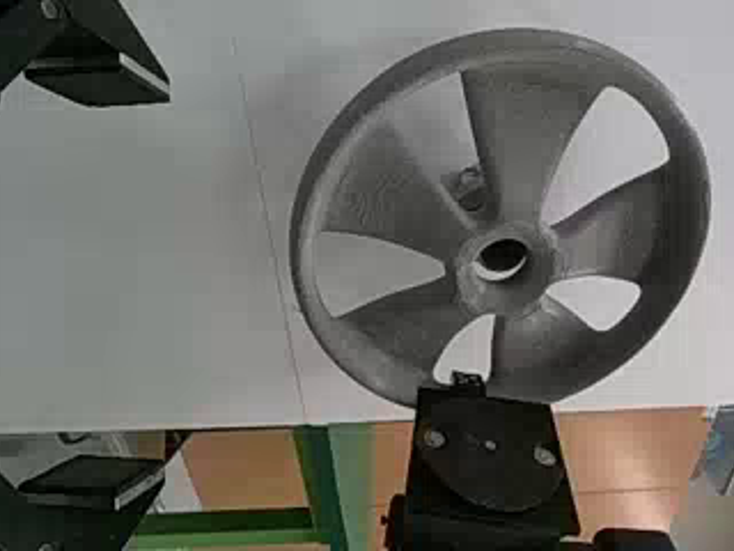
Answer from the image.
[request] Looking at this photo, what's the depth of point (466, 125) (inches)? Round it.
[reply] 16
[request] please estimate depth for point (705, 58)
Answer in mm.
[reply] 378
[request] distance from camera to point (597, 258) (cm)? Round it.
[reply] 36
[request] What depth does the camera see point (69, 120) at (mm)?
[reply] 431
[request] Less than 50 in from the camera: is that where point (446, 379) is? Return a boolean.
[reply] true
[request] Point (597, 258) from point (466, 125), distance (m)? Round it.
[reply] 0.16
